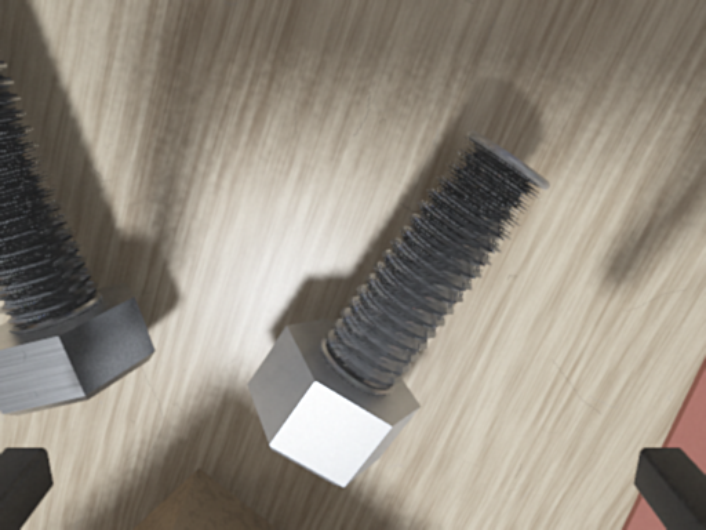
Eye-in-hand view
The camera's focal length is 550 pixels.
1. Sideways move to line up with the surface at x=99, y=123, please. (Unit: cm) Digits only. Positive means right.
-5.5
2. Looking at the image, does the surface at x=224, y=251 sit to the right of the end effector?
No
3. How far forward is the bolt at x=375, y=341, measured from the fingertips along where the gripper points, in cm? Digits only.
2.4
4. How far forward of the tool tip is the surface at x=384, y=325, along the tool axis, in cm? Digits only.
2.4
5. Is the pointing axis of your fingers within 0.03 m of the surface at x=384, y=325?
Yes
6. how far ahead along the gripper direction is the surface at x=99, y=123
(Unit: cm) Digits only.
5.0
